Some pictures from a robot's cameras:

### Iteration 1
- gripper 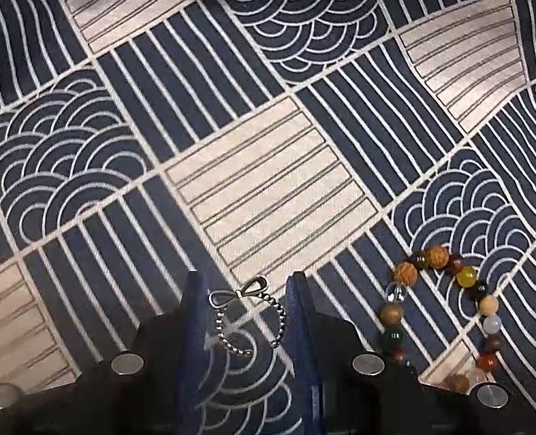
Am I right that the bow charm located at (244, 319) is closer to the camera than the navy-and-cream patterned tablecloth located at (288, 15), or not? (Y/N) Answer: Y

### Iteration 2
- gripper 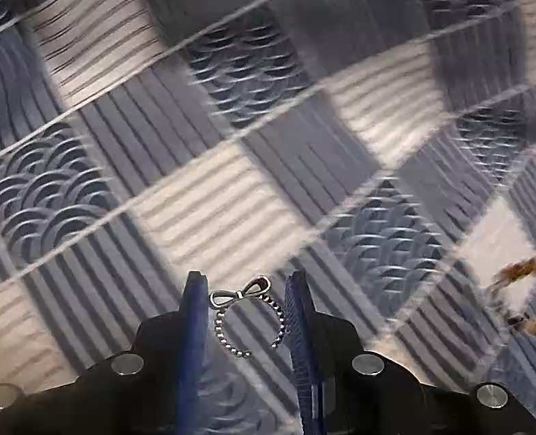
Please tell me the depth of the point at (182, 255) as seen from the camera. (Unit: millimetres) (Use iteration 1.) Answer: 176
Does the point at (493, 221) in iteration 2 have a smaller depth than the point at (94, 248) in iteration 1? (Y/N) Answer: N
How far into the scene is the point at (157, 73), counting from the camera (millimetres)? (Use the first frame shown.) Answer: 197
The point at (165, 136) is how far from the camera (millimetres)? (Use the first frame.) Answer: 190
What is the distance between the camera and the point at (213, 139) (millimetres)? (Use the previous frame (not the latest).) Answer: 193
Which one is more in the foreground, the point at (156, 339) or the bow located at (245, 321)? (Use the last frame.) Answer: point at (156, 339)
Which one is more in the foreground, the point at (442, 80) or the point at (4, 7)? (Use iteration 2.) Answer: point at (4, 7)
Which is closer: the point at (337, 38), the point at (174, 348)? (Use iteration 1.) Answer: point at (174, 348)
